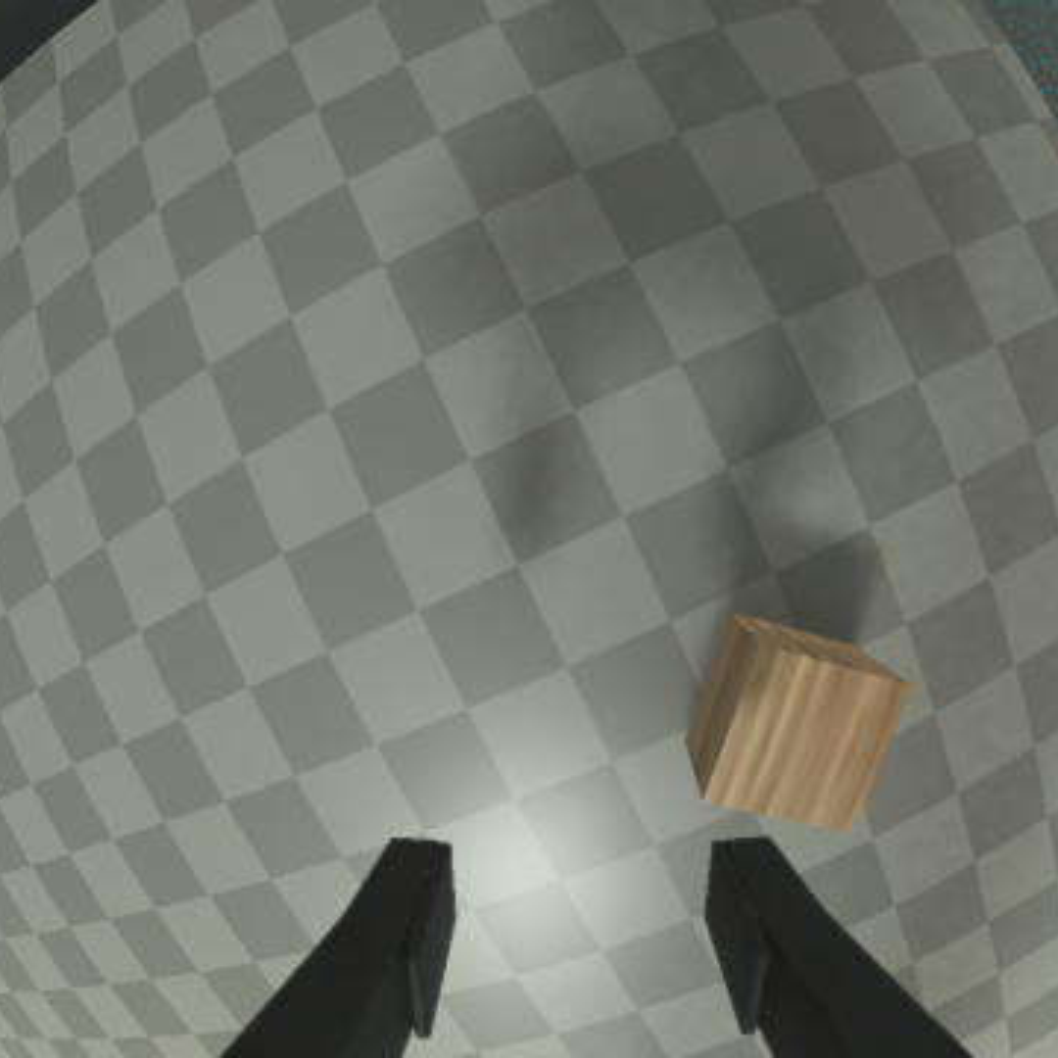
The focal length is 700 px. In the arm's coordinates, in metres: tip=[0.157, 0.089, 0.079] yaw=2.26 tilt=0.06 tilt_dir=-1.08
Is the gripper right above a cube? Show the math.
Cube: pixel (792, 724)
Where the gripper would land: (590, 725)
Offset right in the picture ≈ 0.044 m
Offset up in the picture ≈ 0.014 m
Picture right, in the arm's axes = (cos(yaw), sin(yaw)) = (cos(2.26), sin(2.26)) = (-0.636, 0.772)
Picture up, in the arm's axes = (-sin(yaw), cos(yaw)) = (-0.772, -0.636)
Move = offset right * picture right + offset up * picture up = 0.044 * (-0.636, 0.772) + 0.014 * (-0.772, -0.636) = (-0.039, 0.025) m
New position = tip + move = (0.157, 0.089) + (-0.039, 0.025) = (0.118, 0.114) m
Distance to move = sqrt((-0.039)^2 + 0.025^2) = 0.046 m
Lined up (within 0.02 m)? 0.046 >= 0.02, so no
